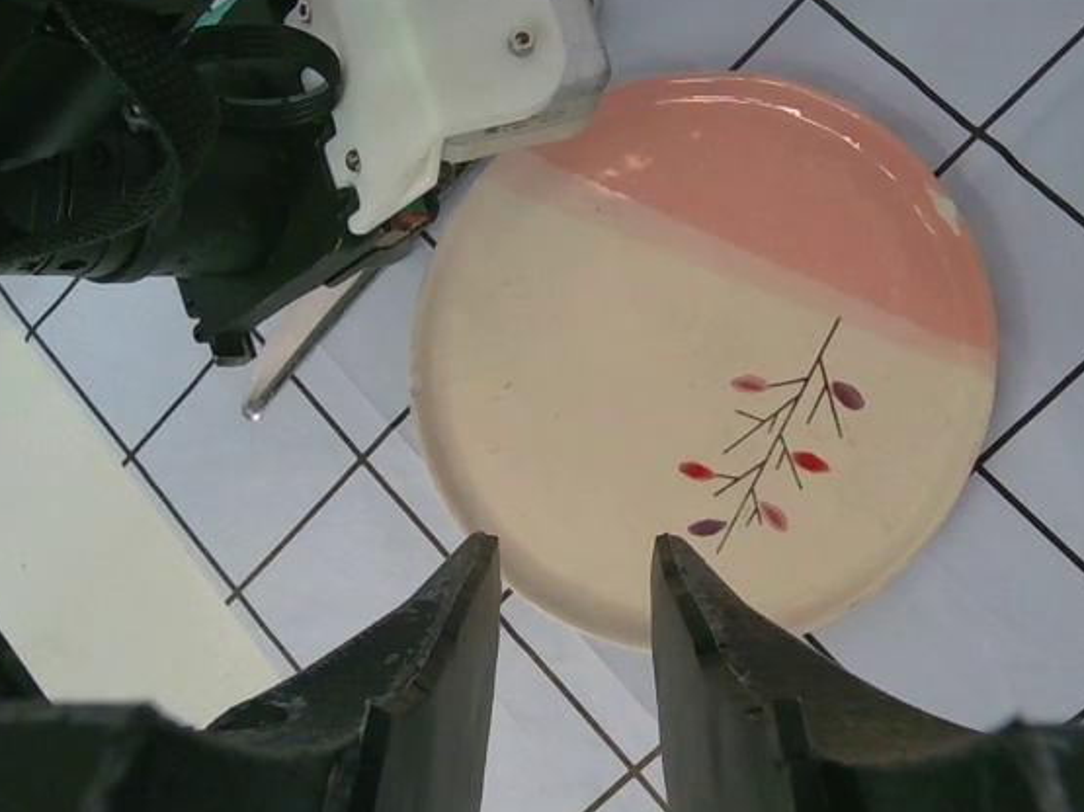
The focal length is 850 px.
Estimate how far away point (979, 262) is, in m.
0.279
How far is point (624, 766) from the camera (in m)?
0.316
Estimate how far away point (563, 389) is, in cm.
32.0
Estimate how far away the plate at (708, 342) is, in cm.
30.6
